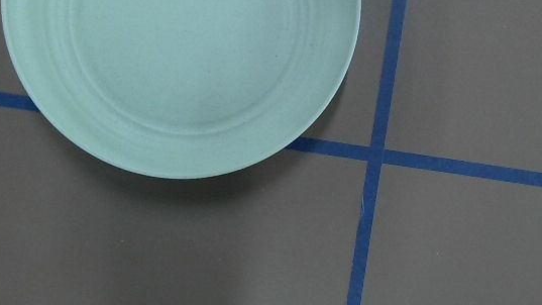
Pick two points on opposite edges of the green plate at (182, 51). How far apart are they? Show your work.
Actual size: about 21.5 cm
Edge pixels: (13, 64), (349, 64)
Apparent size = 349 - 13 = 336 px
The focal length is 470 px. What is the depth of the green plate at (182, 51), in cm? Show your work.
Depth = focal length * actual size / apparent size = 470 * 21.5 / 336 = 30.1 cm
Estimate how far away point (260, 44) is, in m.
0.33
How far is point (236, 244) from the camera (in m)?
0.33
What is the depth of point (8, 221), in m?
0.33
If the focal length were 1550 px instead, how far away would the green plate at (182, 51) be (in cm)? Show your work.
Depth = focal length * actual size / apparent size = 1550 * 21.5 / 336 = 99.2 cm
